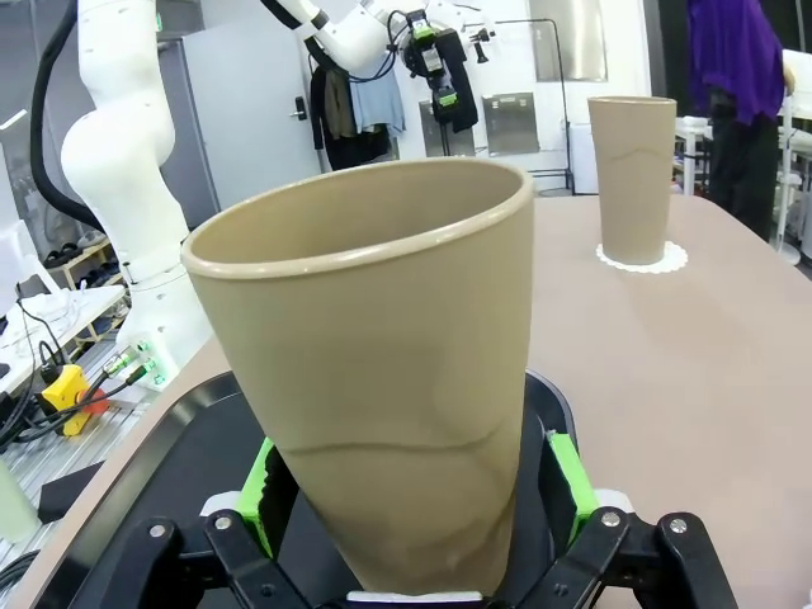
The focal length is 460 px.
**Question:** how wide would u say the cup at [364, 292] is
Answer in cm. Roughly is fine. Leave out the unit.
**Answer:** 7

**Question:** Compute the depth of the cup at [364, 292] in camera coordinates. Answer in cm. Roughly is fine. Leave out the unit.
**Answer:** 8

